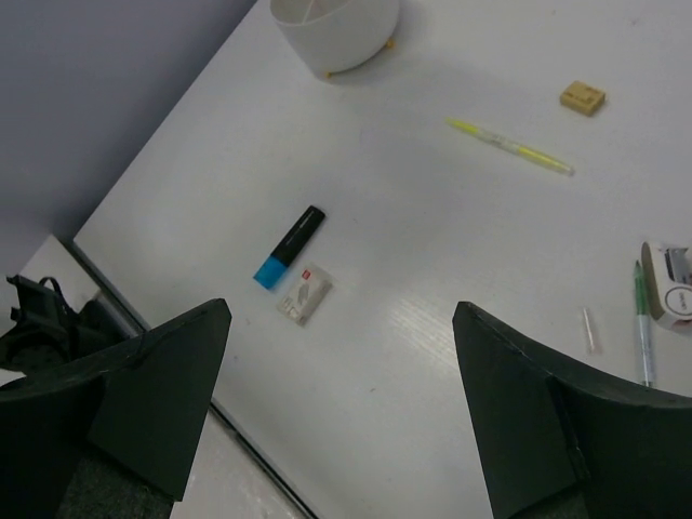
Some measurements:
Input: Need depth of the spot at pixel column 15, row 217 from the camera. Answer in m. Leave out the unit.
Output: 0.636
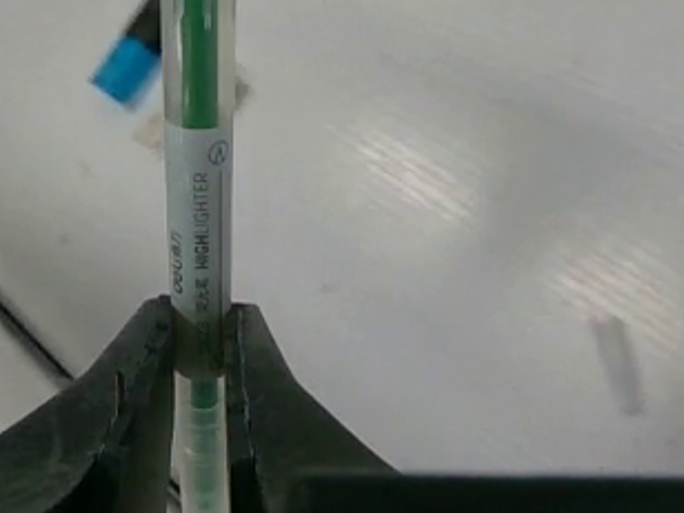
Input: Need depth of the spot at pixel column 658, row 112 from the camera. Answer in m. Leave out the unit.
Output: 0.341
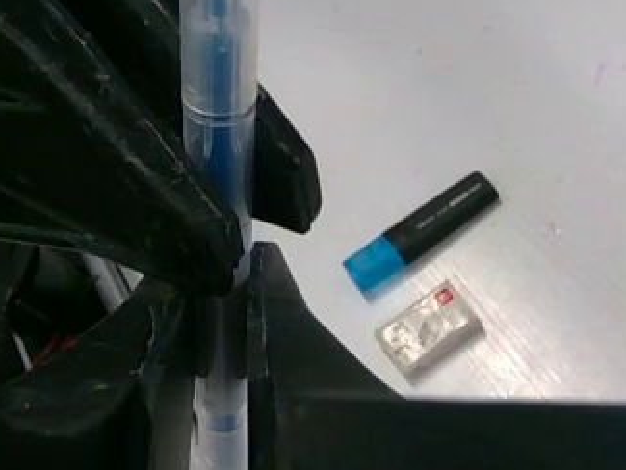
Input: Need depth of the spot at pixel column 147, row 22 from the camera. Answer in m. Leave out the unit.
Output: 0.112
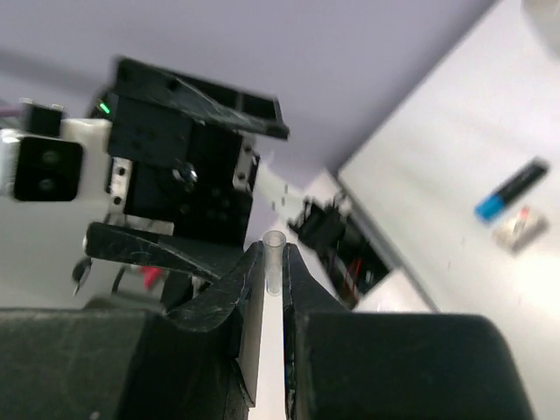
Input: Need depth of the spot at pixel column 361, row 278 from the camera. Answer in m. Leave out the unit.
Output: 0.603
